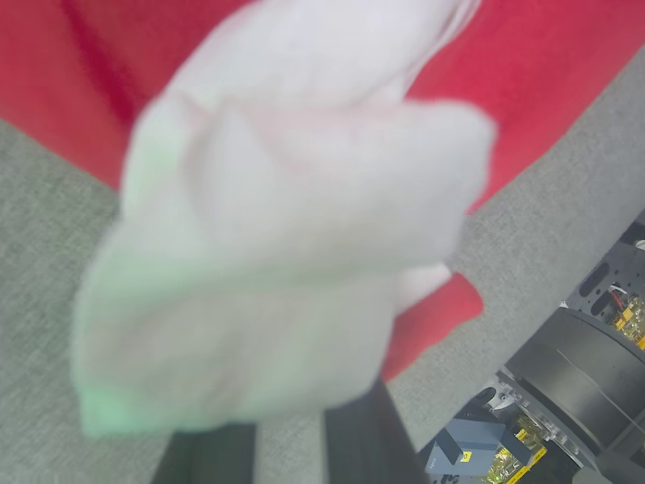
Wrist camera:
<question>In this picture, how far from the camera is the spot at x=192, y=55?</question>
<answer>The spot at x=192, y=55 sits about 0.075 m away.</answer>
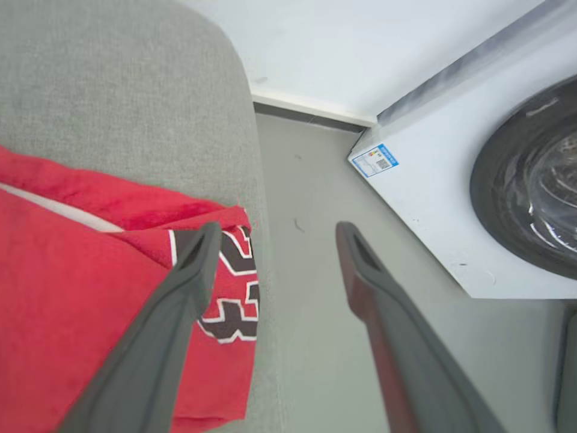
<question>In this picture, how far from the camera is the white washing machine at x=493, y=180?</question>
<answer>The white washing machine at x=493, y=180 sits about 0.634 m away.</answer>
